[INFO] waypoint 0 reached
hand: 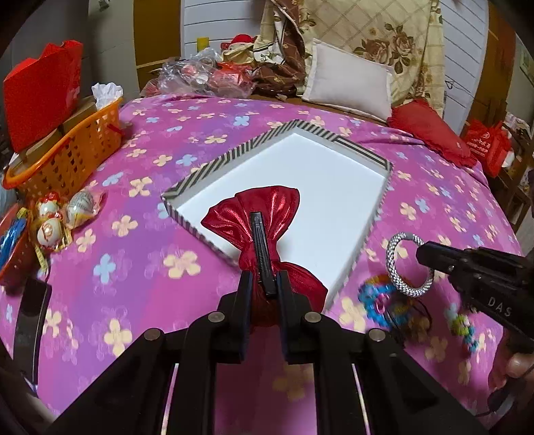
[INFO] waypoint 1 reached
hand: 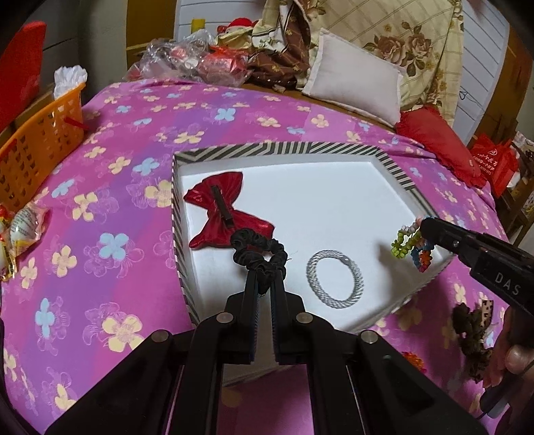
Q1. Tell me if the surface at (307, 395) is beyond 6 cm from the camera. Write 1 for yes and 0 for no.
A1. 1

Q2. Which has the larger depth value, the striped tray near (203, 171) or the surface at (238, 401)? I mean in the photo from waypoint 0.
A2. The striped tray near (203, 171)

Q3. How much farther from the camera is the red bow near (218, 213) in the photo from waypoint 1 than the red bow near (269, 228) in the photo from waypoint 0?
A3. 5.4 cm

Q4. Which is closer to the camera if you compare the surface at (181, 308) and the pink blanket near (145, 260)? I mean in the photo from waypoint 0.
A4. The surface at (181, 308)

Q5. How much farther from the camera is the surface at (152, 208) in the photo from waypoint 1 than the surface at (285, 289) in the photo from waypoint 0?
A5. 10.8 cm

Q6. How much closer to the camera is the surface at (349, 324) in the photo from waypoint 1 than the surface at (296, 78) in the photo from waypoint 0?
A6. 54.8 cm

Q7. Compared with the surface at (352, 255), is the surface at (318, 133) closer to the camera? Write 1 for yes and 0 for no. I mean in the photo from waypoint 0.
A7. 0

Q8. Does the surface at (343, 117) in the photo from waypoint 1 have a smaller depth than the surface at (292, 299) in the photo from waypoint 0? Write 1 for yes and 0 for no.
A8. 0

